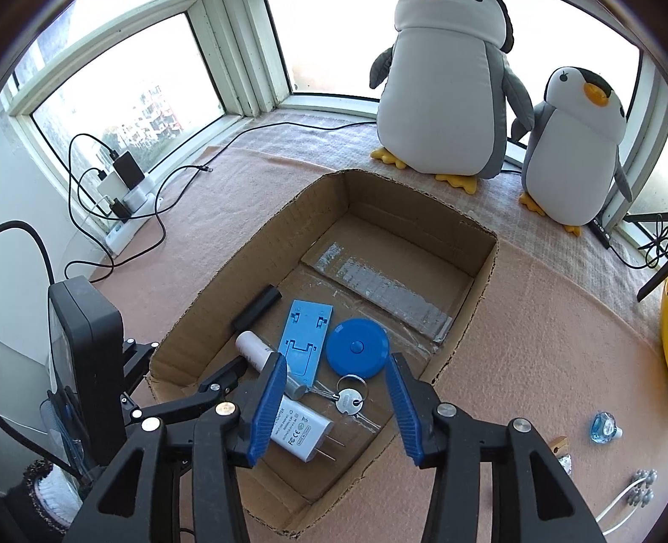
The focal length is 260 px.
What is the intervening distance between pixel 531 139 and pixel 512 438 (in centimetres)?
33.3

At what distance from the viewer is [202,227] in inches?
12.83

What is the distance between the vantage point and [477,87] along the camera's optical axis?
19.6 centimetres

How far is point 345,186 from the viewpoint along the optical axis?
10.17 inches

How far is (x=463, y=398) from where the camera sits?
17.3 cm

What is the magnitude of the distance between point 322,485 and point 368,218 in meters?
0.254

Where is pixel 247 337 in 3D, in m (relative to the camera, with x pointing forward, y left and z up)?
(0.199, 0.070, -0.052)

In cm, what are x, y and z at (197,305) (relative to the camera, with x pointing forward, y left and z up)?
(18.7, 10.9, -2.5)

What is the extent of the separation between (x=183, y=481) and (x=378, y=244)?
0.308 meters

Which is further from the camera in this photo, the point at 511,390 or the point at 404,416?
the point at 511,390

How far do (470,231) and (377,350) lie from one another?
4.74 inches

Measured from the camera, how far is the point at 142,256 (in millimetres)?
321

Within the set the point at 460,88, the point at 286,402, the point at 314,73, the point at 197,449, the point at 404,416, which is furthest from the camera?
the point at 314,73

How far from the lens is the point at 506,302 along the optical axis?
0.209m

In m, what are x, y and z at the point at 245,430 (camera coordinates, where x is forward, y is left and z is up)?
(0.067, 0.028, -0.049)

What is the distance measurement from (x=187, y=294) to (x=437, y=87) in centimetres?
36.6

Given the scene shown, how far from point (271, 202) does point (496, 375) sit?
31.6cm

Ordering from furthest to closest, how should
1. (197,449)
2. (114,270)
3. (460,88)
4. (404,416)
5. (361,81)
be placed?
(361,81), (114,270), (460,88), (404,416), (197,449)

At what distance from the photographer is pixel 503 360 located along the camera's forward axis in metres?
0.182

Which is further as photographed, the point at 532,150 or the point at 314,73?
the point at 314,73

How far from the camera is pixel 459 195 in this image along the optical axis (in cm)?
29.1

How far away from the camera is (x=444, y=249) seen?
228mm

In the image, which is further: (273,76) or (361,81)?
(273,76)
